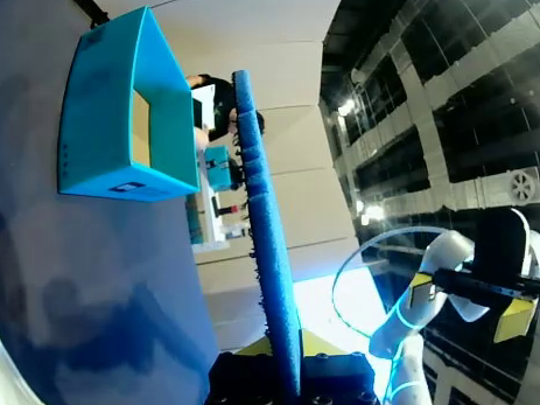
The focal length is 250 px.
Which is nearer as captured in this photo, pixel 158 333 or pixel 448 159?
pixel 158 333

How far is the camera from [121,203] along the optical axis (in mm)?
455

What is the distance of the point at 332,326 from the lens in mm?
1547

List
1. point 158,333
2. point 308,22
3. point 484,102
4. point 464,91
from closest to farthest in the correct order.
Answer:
point 158,333 < point 308,22 < point 484,102 < point 464,91

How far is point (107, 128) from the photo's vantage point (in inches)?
10.39

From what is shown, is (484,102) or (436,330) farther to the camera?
(436,330)

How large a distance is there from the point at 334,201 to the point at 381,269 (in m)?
3.689

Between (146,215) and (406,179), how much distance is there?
491.2 cm

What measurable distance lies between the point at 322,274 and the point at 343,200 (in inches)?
31.13

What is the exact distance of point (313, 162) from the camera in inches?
100.33

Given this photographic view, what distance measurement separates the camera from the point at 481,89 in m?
2.413

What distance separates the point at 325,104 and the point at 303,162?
4.310 metres

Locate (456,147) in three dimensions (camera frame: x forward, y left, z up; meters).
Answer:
(3.151, -3.011, 1.026)

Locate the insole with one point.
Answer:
[266, 217]

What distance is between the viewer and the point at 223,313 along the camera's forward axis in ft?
6.572

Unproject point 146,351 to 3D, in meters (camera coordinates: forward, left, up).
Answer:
(0.390, 0.263, -0.291)

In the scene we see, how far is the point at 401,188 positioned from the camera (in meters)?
4.560

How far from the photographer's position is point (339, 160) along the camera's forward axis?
602.3 cm
